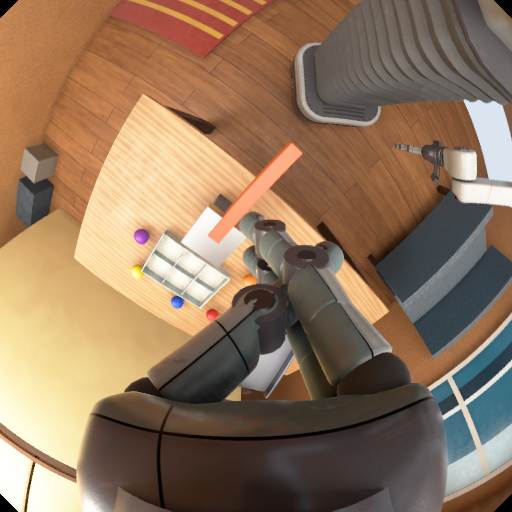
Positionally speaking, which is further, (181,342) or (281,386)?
(281,386)

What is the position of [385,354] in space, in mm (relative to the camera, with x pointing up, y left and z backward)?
(-23, -30, -39)

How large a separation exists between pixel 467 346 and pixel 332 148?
76.60 inches

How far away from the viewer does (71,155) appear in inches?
41.95

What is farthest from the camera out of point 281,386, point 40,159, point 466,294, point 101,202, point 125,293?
point 281,386

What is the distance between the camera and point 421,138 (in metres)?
1.077

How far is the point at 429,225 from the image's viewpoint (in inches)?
46.43

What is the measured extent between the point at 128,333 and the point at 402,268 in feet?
6.375

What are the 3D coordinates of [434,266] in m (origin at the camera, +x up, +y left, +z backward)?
(-0.068, -1.148, -1.013)

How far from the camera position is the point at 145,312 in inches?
55.24

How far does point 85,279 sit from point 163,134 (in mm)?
1340

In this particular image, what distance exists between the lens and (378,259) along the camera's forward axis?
163.9 cm

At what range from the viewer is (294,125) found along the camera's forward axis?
1.107 metres

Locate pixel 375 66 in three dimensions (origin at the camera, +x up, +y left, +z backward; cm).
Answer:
(50.9, -32.1, -33.5)

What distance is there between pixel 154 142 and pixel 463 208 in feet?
5.923

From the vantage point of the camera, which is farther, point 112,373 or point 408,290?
point 408,290

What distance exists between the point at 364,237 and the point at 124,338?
1910mm

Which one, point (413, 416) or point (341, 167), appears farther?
point (341, 167)

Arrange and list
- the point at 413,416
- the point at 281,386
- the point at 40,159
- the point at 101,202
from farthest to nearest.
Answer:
the point at 281,386 → the point at 40,159 → the point at 101,202 → the point at 413,416

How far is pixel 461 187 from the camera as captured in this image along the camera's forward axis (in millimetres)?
310

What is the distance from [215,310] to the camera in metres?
0.669

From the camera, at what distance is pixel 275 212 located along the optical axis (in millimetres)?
516

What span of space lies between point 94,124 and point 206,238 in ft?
4.992
